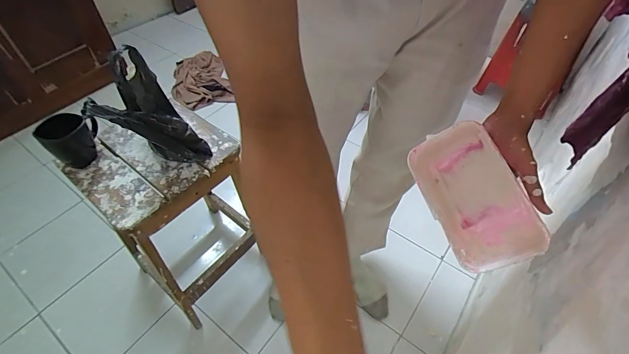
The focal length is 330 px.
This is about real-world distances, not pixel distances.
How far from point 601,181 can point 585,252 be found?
0.170 m

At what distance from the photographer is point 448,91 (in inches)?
22.66

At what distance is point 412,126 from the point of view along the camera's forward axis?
62.6 cm

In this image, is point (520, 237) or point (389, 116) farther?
point (389, 116)

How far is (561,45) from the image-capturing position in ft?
1.264

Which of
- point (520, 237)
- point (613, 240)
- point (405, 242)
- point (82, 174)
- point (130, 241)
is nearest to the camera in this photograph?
point (613, 240)

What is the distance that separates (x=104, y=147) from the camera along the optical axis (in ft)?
2.465

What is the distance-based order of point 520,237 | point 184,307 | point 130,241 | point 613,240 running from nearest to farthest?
point 613,240
point 520,237
point 184,307
point 130,241

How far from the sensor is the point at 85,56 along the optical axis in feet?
6.657

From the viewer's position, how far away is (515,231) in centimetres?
45.8

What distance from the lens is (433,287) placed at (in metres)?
1.073

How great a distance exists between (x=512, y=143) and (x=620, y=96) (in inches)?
7.69

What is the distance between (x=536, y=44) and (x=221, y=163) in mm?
589

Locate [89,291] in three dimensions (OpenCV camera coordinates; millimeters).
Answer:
(-706, 359, 1044)

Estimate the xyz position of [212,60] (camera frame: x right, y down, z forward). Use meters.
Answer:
(-0.591, -0.673, 1.923)

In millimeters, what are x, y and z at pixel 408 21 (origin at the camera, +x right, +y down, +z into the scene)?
(136, -224, 481)

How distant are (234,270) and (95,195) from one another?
0.498 m

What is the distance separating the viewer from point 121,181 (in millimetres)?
678

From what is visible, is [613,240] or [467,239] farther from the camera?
[467,239]

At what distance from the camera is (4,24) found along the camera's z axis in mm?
1272

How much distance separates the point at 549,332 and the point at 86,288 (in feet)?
3.940

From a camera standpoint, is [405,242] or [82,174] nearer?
[82,174]

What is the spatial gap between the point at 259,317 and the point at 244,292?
0.112 meters
